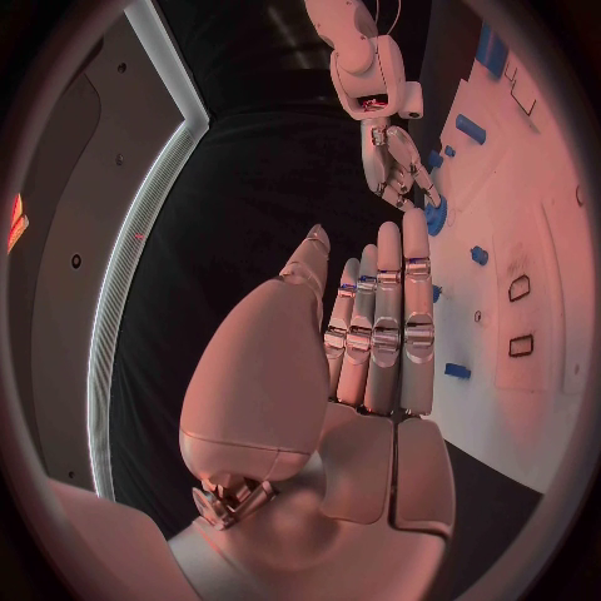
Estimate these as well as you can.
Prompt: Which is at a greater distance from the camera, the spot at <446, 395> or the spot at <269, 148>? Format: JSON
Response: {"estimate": "spot at <269, 148>"}

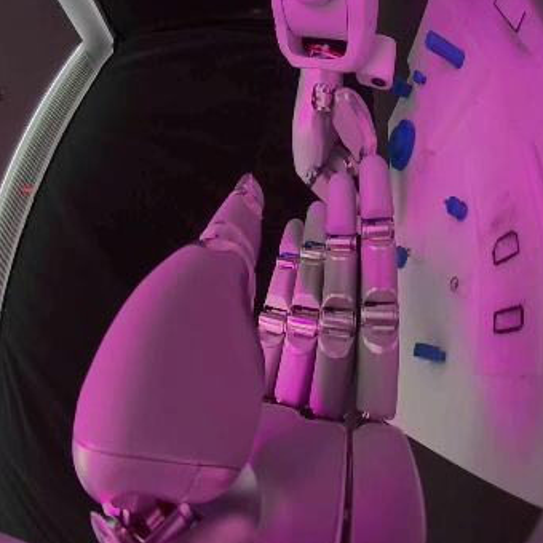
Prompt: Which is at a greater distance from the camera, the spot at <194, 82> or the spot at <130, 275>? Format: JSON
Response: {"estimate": "spot at <194, 82>"}

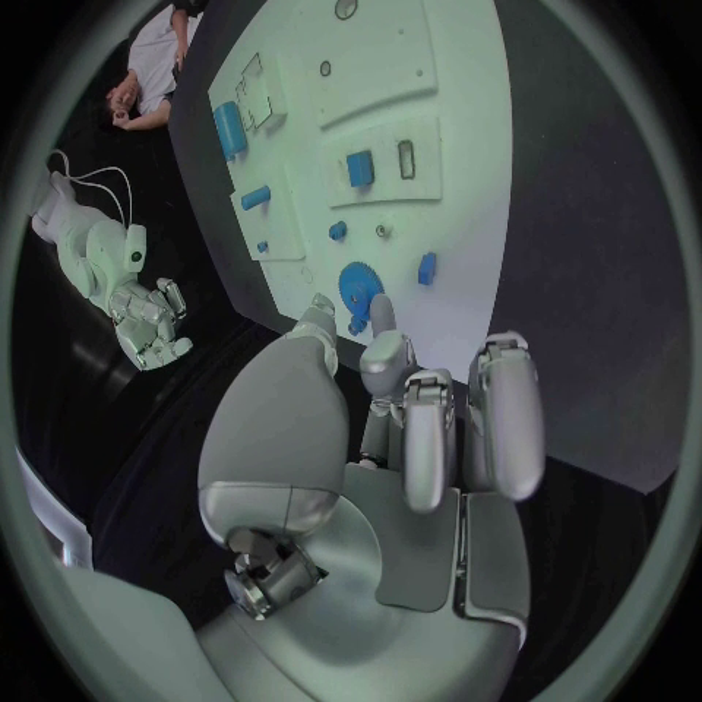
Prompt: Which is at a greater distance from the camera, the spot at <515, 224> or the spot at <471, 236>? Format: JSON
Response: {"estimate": "spot at <471, 236>"}

